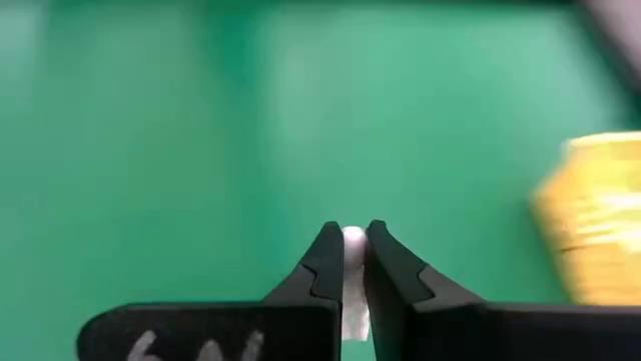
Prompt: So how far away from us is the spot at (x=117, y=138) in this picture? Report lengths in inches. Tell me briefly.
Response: About 8 in from the camera.

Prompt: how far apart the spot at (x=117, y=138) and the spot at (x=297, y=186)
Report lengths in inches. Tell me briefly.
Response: I'd say 5 in.

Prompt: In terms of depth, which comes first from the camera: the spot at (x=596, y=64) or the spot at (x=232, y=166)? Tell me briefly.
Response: Going with the spot at (x=232, y=166).

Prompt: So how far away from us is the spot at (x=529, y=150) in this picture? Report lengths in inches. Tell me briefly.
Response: The depth is 10 in.

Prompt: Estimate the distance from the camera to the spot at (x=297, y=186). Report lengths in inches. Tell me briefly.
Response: That's 8 in.

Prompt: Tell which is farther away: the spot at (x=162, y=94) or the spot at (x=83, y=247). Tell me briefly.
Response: It's the spot at (x=162, y=94).

